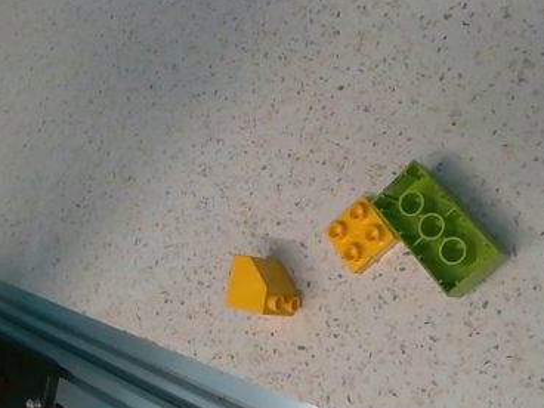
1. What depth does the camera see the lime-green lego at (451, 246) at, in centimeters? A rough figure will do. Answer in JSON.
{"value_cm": 28}
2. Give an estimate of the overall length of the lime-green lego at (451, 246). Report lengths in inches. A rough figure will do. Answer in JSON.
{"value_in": 3}
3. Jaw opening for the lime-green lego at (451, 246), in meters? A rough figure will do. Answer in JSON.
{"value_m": 0.03}
